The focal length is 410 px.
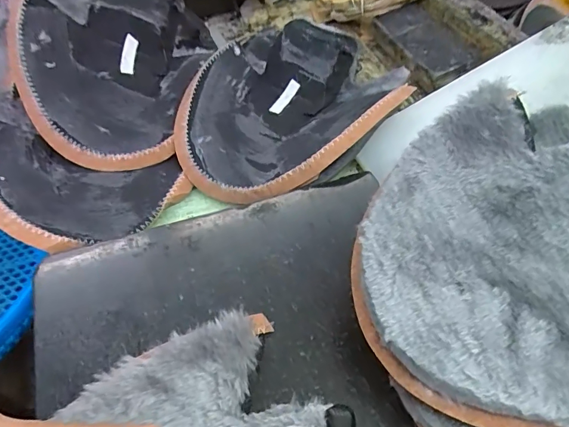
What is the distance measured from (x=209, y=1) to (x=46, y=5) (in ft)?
0.797

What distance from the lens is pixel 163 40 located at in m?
0.495

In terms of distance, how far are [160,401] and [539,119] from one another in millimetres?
325

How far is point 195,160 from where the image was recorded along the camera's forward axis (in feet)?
1.367

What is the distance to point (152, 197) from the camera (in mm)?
399

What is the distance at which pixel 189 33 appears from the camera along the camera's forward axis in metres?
0.523

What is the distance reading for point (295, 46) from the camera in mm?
464

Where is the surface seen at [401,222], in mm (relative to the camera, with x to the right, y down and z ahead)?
(76, 6, 265)

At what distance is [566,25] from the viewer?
41.9 cm

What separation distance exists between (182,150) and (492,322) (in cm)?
32.6

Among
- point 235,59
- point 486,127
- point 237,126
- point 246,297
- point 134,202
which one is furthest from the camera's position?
point 235,59

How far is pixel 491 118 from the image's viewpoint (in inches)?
11.12

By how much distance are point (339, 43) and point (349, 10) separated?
18.8cm

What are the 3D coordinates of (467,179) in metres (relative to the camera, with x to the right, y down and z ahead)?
(0.122, -0.022, 0.270)

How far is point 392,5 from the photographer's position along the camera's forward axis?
0.578 meters

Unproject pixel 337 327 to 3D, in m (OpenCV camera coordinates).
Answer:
(0.040, 0.085, 0.303)

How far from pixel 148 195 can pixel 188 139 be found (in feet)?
0.253

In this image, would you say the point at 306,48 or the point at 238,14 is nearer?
the point at 306,48

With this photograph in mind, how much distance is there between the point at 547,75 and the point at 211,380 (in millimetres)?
407

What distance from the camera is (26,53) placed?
1.406 ft

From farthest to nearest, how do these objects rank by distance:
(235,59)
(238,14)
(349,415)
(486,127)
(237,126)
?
(238,14) → (235,59) → (237,126) → (486,127) → (349,415)

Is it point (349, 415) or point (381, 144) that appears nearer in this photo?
point (349, 415)

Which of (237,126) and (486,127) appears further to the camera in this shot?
(237,126)
